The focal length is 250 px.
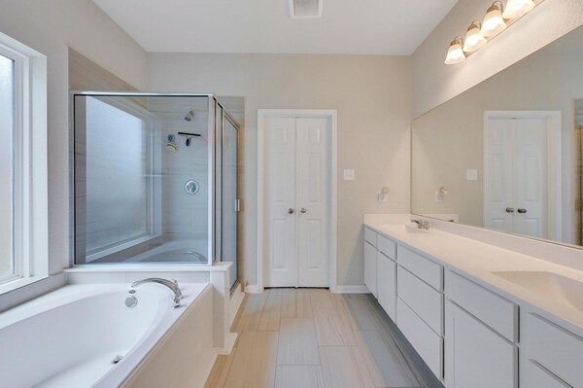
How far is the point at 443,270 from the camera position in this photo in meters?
1.31

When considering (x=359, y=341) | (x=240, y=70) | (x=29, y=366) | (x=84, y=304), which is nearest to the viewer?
(x=29, y=366)

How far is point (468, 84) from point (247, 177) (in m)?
2.09

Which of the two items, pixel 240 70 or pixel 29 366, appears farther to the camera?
pixel 240 70

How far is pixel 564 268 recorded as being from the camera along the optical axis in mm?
1147

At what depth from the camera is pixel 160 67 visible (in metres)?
2.63

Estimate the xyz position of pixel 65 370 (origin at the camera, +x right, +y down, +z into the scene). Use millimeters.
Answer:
(-1190, 932, 1353)

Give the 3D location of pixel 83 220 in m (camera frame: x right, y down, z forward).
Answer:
(-1.50, 0.19, 1.82)

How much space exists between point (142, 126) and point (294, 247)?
187cm

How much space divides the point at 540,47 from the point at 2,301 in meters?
3.09

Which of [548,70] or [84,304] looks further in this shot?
[84,304]

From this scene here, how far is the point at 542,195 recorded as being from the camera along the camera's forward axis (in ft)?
4.19

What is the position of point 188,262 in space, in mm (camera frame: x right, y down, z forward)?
(-769, 505, 1874)

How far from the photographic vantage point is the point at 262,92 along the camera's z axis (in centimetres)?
263

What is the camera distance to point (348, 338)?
74.9 inches

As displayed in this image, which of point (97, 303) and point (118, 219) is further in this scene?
point (118, 219)

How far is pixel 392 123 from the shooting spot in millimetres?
2651

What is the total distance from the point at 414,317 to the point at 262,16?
254cm

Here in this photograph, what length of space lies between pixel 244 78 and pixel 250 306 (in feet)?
7.61

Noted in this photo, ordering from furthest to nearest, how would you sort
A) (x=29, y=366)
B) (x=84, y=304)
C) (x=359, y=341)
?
(x=359, y=341) → (x=84, y=304) → (x=29, y=366)

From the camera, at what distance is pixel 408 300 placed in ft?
5.55

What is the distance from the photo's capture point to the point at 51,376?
4.26ft

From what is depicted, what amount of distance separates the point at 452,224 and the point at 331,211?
1.11 metres
